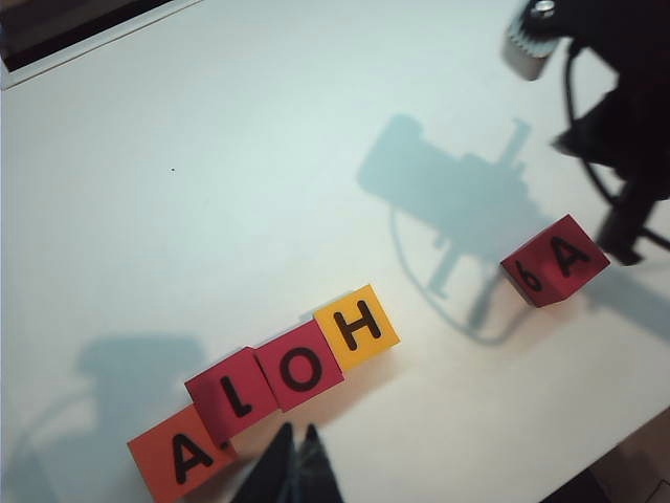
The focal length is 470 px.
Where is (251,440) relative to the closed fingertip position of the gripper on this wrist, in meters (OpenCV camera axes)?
(-0.065, 0.113, 0.289)

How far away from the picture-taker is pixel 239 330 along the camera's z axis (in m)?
0.405

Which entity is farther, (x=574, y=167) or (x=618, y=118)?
(x=574, y=167)

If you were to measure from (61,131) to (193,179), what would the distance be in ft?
0.436

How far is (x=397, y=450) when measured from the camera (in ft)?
1.264

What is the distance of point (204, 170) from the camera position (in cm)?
44.0

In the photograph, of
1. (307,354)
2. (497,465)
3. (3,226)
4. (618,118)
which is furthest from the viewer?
(3,226)

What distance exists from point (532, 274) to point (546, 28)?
218mm

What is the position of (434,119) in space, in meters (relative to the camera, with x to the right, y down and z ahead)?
(0.088, -0.128, 0.461)

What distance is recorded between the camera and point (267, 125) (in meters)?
0.454

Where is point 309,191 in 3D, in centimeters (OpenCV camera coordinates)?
(-3.2, -5.7, 43.8)

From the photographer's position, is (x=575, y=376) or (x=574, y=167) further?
(x=574, y=167)

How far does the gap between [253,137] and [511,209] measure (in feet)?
0.819

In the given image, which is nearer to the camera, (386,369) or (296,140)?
(386,369)

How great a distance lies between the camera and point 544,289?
0.388m

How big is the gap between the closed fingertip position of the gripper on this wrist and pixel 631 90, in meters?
0.221

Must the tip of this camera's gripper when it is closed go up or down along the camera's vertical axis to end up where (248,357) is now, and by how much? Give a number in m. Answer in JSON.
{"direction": "down", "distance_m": 0.040}

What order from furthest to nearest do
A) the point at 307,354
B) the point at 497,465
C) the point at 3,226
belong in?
1. the point at 3,226
2. the point at 497,465
3. the point at 307,354

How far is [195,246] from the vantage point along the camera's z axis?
0.422 meters

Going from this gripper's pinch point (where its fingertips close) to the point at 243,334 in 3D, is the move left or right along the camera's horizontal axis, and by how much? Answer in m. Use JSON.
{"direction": "left", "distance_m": 0.076}

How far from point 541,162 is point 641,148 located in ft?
0.775

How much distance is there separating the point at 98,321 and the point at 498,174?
1.243 ft

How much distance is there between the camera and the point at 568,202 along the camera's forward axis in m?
0.444

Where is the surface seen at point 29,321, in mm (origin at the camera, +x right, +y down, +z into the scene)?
(-264, 57, 401)

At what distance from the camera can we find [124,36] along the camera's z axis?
0.473 metres

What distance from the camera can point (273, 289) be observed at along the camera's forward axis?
414mm

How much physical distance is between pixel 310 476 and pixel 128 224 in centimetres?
39.6
